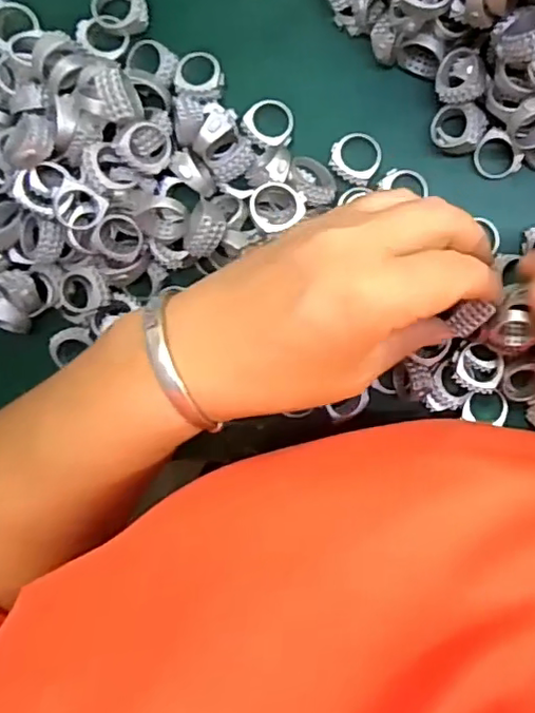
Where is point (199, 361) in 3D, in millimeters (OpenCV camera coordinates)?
(-18, 1, 219)

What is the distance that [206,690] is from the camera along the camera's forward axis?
0.15 metres

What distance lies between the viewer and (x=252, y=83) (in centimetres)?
30.2

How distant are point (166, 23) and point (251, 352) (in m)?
0.19

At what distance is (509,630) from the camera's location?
0.574ft

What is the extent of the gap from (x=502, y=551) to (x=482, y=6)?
0.21m

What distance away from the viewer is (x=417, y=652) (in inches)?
6.70

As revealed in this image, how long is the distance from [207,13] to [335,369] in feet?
0.66

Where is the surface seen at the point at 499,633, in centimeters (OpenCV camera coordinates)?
(7.4, 8.5, 17.5)

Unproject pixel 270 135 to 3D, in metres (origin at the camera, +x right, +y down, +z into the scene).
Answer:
(0.008, -0.109, 0.296)

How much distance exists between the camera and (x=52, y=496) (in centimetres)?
24.1

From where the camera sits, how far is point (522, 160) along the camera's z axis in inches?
10.43

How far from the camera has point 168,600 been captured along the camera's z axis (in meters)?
0.17

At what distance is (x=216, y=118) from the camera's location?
28.5cm

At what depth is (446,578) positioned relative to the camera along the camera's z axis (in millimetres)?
190
